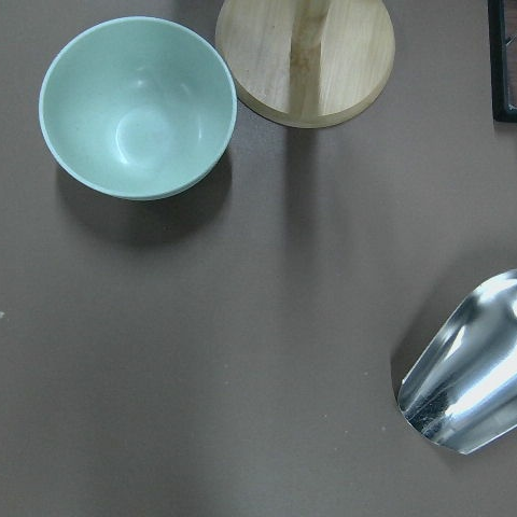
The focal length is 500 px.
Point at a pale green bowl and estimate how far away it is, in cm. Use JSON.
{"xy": [138, 102], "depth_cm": 39.0}
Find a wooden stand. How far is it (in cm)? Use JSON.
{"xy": [310, 61], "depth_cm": 40.6}
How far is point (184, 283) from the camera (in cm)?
38.0
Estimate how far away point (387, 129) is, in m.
0.412
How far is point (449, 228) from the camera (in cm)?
40.1
